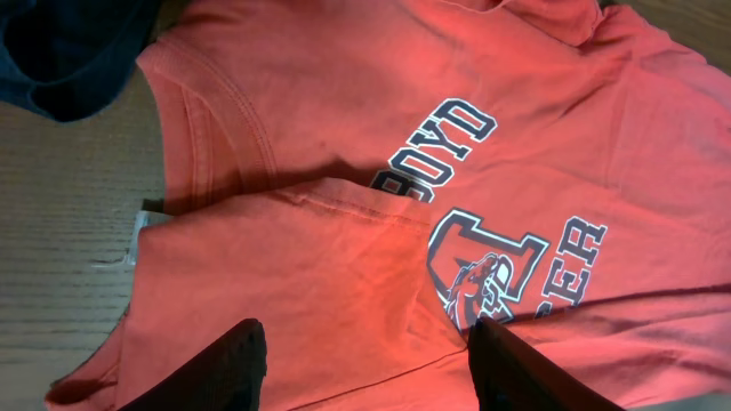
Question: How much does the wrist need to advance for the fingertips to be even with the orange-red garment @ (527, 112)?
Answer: 0.201 meters

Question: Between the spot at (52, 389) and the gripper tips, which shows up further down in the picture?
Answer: the spot at (52, 389)

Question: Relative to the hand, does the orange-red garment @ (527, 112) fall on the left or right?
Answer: right

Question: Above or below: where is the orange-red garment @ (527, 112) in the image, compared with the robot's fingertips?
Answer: above

